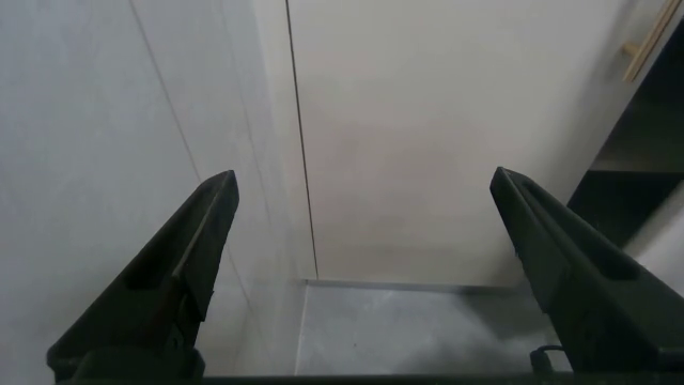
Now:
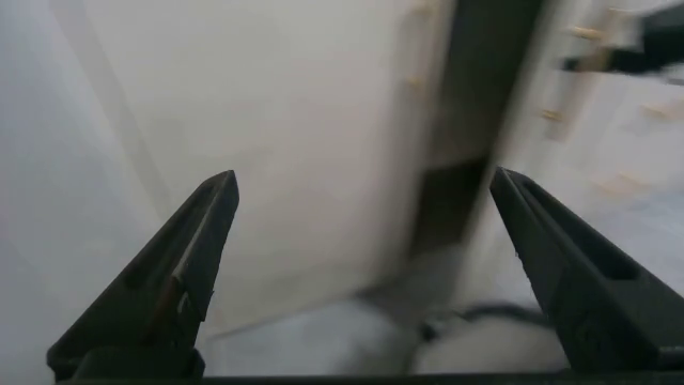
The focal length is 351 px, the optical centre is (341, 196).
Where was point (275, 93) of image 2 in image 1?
[450, 28]
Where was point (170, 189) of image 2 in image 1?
[312, 117]
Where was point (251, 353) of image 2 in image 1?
[335, 312]
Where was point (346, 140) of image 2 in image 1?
[513, 105]
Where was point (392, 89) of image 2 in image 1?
[595, 49]
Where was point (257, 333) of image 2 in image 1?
[345, 295]
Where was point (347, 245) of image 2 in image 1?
[470, 231]
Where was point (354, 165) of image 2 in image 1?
[511, 138]
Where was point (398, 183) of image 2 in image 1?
[556, 174]
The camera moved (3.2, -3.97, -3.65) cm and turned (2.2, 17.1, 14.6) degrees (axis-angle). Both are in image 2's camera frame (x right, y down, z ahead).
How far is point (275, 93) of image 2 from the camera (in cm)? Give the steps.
In image 1: (450, 28)
Lens distortion: small
Without the rotation = (450, 28) rotated by (-2.2, -17.1, -14.6) degrees = (301, 41)
Disparity in y = 41 - 93 = -52 px
Pixels from centre = 41 - 196 = -155 px
Depth = (focal length × move down - pixels from centre × move ahead) / disparity = (351 × (-3.97) - (-155) × (-3.65)) / (-52) = (-1393.47 - 565.75) / (-52) = -1959.22 / (-52) = 37.7 cm
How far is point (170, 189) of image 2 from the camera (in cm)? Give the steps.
In image 1: (312, 117)
Lens distortion: small
Without the rotation = (312, 117) rotated by (-2.2, -17.1, -14.6) degrees = (183, 150)
Disparity in y = 150 - 189 = -39 px
Pixels from centre = 150 - 196 = -46 px
Depth = (focal length × move down - pixels from centre × move ahead) / disparity = (351 × (-3.97) - (-46) × (-3.65)) / (-39) = (-1393.47 - 167.9) / (-39) = -1561.37 / (-39) = 40.0 cm
